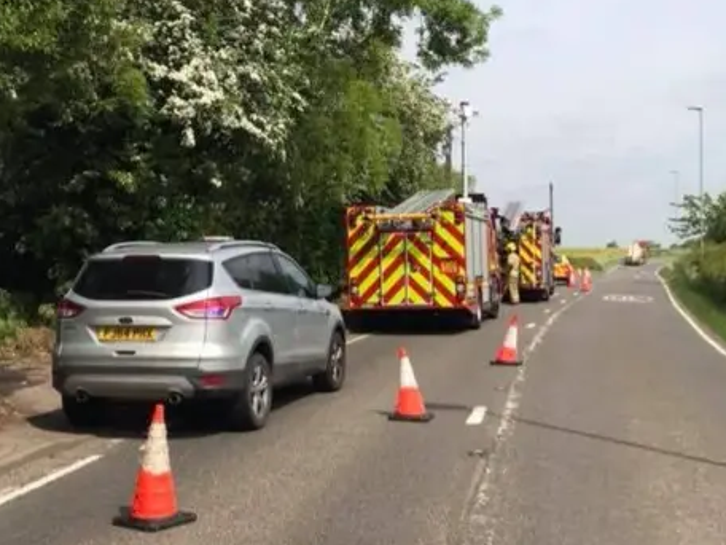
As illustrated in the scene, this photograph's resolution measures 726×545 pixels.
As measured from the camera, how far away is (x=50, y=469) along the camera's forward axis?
8.79m

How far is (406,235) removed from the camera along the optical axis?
23.1 meters

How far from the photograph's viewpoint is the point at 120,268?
10.3m

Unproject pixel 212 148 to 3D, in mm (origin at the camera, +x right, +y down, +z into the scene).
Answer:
(-2382, -1954, 18048)

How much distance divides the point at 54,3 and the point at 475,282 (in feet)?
52.6

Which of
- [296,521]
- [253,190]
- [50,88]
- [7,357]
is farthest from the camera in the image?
[253,190]

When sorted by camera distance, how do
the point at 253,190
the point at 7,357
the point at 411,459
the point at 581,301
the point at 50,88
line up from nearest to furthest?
the point at 411,459
the point at 50,88
the point at 7,357
the point at 253,190
the point at 581,301

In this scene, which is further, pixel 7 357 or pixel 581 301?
pixel 581 301

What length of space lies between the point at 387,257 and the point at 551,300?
1782 centimetres

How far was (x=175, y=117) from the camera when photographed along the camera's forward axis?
16.6 meters

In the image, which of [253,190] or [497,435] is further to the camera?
[253,190]

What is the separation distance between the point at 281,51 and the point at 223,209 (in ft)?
9.42

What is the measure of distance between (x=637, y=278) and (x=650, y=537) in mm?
65044

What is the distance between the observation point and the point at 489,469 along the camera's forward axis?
880cm

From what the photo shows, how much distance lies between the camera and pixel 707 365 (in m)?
17.5

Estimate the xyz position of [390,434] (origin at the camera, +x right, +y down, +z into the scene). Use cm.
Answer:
(25, 147, 1043)

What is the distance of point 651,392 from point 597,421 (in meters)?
2.71

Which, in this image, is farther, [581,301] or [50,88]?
[581,301]

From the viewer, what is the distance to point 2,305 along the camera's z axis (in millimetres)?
16581

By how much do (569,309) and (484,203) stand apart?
5.80 m

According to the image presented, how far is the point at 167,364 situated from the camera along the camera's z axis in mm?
9945

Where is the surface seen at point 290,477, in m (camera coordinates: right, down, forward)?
(-0.54, 1.51, 8.43)

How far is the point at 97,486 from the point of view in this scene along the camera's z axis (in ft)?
26.6
